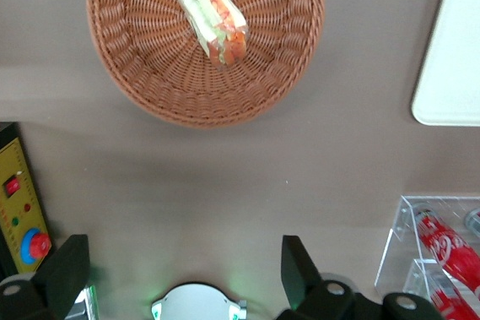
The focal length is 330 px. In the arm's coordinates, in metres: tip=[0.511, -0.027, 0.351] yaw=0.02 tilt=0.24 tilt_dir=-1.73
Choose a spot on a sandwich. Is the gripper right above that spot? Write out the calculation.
Sandwich: pixel (207, 4)
Going straight down, the gripper lands at: (212, 79)
Gap right in the image ≈ 0.000 m
Gap up in the image ≈ 0.104 m
Image right, in the arm's axes = (cos(yaw), sin(yaw)) = (cos(0.02), sin(0.02)) = (1.000, 0.020)
Image up, in the arm's axes = (-sin(yaw), cos(yaw)) = (-0.020, 1.000)
Move = gap right * image right + gap up * image up = 0.000 * (1.000, 0.020) + 0.104 * (-0.020, 1.000) = (-0.002, 0.104) m
Goal = tip + move = (0.511, -0.027) + (-0.002, 0.104) = (0.509, 0.077) m
Length of the move = sqrt((-0.002)^2 + 0.104^2) = 0.104 m
Lined up (within 0.02 m)? 0.104 >= 0.02, so no
